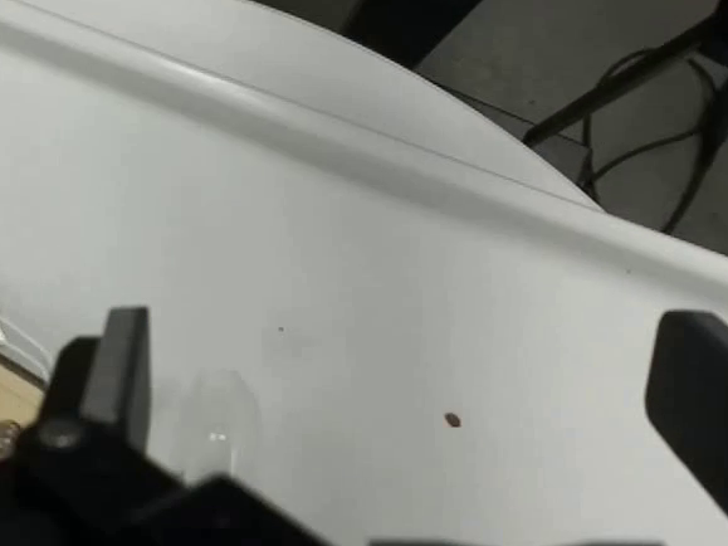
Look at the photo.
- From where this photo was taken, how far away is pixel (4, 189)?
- About 40.8 cm.
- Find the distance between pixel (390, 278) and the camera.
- About 43.8 cm.
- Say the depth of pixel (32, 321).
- About 40.7 cm.
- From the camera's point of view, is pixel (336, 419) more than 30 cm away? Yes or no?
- Yes.
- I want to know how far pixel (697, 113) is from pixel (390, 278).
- About 100.5 cm.
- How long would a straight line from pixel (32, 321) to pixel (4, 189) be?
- About 6.3 cm.
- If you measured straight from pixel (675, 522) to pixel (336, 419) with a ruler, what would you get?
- About 16.4 cm.
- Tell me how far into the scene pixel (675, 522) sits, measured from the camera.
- About 45.8 cm.
